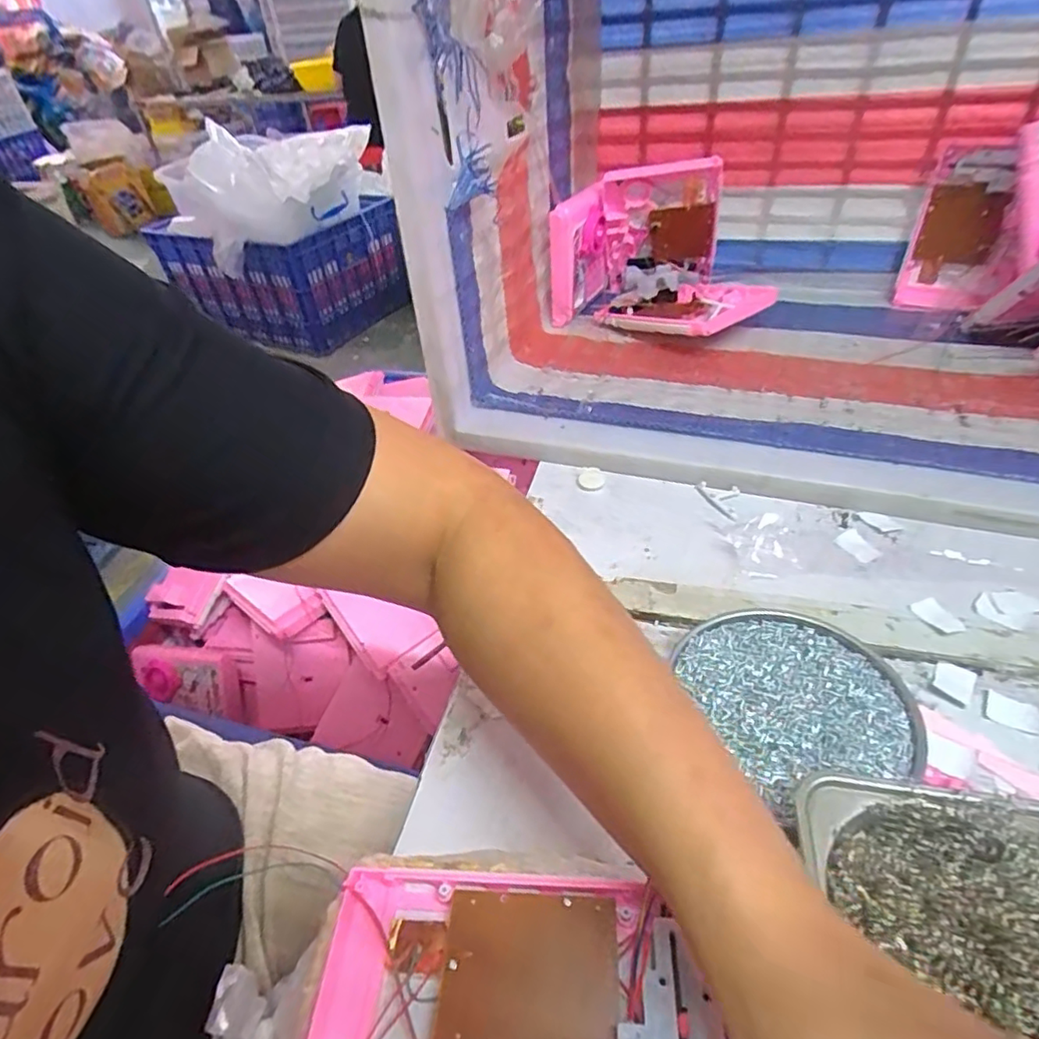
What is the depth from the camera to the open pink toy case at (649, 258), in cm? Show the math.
Edge pixels: (550, 295), (778, 295)
Physical size across the view ≈ 26.2 cm
Size in the image = 778 − 550 = 228 px
Focal length ≈ 610 px
Depth = focal length × physical size / size in the image = 610 × 26.2 / 228 = 70.1 cm
